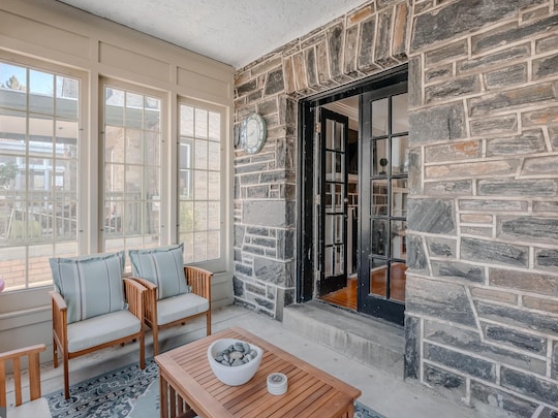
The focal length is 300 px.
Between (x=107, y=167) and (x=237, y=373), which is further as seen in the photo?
(x=107, y=167)

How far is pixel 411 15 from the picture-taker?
219 centimetres

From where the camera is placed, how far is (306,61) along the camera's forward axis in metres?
2.95

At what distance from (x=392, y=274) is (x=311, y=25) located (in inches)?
93.7

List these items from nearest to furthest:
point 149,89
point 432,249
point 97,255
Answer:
1. point 432,249
2. point 97,255
3. point 149,89

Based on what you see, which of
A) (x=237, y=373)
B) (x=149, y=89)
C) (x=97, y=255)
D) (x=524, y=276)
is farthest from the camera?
(x=149, y=89)

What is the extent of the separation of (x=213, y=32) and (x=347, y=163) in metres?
2.08

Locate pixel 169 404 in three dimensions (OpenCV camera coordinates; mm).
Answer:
(-631, 1126, 1725)

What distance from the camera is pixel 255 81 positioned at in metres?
3.51

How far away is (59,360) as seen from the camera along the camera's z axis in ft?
7.94

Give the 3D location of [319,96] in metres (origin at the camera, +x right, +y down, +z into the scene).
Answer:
(0.41, -1.15, 3.14)

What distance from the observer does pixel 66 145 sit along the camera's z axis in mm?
2604

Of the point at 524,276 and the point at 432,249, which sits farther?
the point at 432,249

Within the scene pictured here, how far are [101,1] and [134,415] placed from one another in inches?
122

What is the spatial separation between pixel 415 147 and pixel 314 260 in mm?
1691

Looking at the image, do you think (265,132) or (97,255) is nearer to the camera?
(97,255)

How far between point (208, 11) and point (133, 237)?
2.21 metres

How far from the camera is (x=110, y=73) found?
2.77m

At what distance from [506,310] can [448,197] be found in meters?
0.73

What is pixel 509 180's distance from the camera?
182 centimetres

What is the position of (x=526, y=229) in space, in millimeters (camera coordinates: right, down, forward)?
(1381, 116, 1771)

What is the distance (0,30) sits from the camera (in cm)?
222

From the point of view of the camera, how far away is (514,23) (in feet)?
5.91
